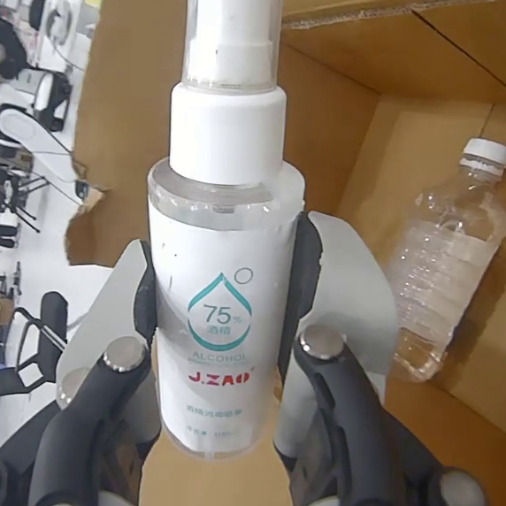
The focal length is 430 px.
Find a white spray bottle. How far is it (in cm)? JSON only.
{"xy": [226, 200], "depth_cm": 9.6}
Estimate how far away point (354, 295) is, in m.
0.094
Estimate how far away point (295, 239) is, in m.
0.111
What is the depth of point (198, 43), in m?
0.091
